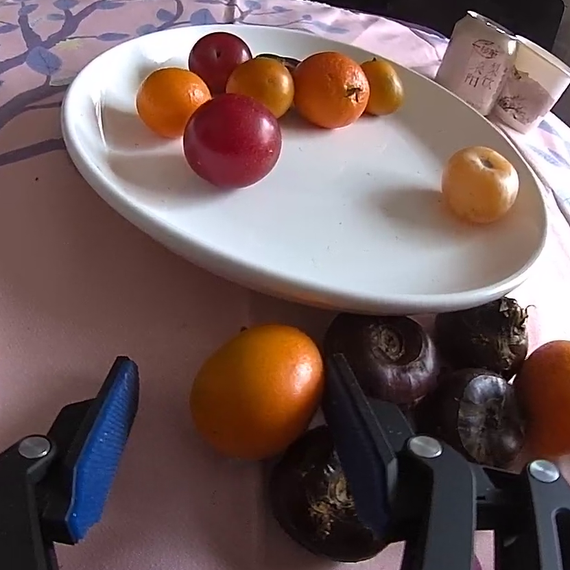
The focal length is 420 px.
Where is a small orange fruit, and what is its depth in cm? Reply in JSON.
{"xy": [258, 392], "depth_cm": 9.9}
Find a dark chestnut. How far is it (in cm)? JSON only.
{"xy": [391, 354], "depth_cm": 12.9}
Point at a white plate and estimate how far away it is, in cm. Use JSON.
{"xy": [349, 224], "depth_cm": 18.2}
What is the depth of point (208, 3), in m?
0.36
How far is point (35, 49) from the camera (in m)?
0.28
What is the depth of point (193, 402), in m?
0.11
